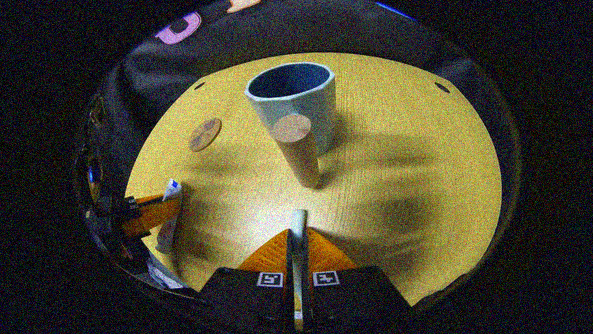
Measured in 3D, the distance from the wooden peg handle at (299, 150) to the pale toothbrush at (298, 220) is 3.6 inches.
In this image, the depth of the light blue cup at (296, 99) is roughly 3.4 inches.
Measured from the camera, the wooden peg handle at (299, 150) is 3.0 inches away.
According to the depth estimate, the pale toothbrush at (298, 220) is 5.5 inches from the camera.
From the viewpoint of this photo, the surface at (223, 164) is 7.9 inches away.
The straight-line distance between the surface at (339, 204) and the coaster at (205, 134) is 10.6 inches.
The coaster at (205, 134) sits 9.4 inches from the camera.
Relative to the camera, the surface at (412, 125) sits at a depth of 6.5 inches.
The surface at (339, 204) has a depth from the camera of 5.7 inches.
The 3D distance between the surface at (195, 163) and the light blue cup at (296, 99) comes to 8.9 inches.
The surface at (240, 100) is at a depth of 10.6 inches.
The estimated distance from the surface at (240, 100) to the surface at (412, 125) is 12.8 inches.
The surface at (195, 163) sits 8.6 inches from the camera.
